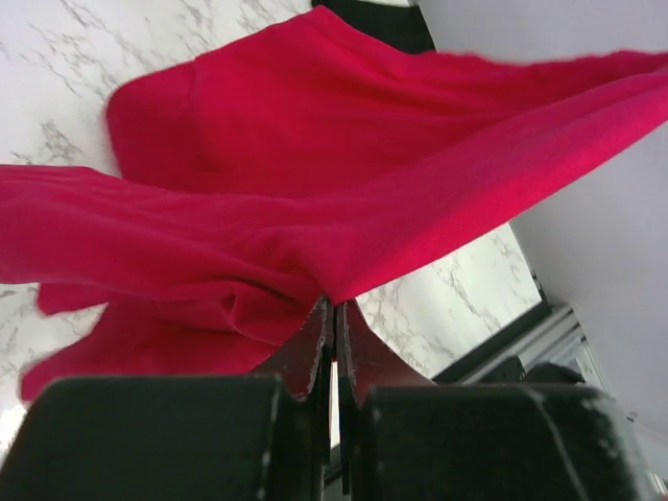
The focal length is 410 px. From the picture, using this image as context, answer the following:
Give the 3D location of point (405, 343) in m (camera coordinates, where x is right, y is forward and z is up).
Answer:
(0.098, 0.609, -0.136)

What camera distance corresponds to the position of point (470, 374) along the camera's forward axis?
657 mm

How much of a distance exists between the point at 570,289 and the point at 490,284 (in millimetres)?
212

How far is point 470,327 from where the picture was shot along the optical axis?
2.221 ft

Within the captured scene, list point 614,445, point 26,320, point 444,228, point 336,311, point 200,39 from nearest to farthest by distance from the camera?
1. point 614,445
2. point 336,311
3. point 444,228
4. point 26,320
5. point 200,39

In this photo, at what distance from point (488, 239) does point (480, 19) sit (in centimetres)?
42.8

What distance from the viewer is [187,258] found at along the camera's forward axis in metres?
0.195

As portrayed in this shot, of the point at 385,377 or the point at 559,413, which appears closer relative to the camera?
the point at 559,413

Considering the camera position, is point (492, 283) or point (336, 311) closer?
point (336, 311)

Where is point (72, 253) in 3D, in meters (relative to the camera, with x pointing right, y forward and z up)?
(-0.140, 0.212, 0.000)

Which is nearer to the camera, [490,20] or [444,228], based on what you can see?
[444,228]

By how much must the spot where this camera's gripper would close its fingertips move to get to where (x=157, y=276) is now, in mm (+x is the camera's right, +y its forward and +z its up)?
(-88, 51, 7)

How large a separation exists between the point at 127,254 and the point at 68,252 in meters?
0.036

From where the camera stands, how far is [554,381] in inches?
21.42

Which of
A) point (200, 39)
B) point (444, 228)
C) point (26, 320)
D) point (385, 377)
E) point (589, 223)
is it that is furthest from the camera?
point (589, 223)

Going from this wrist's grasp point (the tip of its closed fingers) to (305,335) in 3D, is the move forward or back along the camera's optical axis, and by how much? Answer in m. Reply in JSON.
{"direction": "back", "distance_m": 0.046}

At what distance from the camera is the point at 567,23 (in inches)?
26.43

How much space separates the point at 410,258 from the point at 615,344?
806 mm

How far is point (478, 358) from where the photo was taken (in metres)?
0.668

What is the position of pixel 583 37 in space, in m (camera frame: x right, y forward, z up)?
(0.398, 0.658, 0.351)

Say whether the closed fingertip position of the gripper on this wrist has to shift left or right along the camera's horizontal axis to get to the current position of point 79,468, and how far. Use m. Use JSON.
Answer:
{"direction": "left", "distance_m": 0.017}

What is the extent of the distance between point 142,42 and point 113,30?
0.112ft

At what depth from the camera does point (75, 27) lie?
19.34 inches

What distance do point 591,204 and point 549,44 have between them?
0.949 ft

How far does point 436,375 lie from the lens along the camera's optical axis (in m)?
0.621

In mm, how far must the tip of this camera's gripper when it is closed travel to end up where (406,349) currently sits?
486

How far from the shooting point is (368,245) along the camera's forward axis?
0.546 feet
